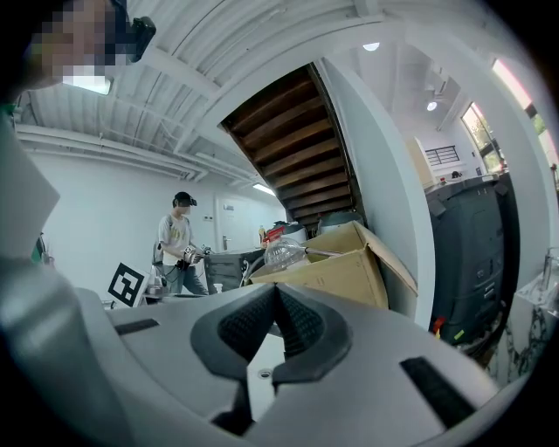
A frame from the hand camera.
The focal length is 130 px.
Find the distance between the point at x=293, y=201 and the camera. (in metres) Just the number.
2.54
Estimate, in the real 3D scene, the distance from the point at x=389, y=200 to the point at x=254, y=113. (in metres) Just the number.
1.67
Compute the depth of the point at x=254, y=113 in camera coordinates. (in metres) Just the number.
1.32
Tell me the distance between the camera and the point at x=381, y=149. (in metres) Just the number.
0.62
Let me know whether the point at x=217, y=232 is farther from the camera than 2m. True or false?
true
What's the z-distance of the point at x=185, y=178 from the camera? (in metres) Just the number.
2.20
